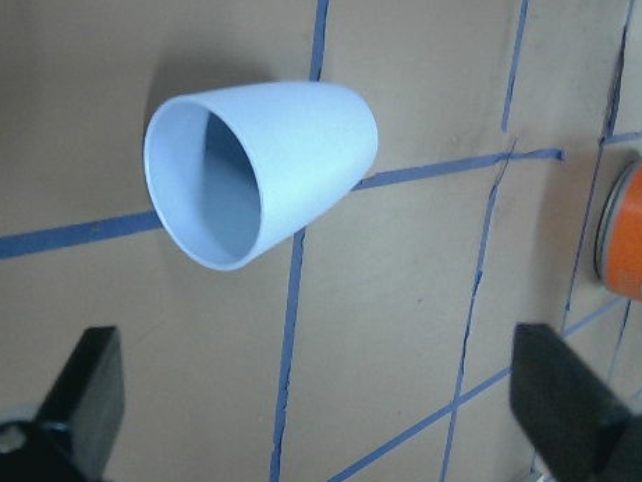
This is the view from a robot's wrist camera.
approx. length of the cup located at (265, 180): 11.3 centimetres
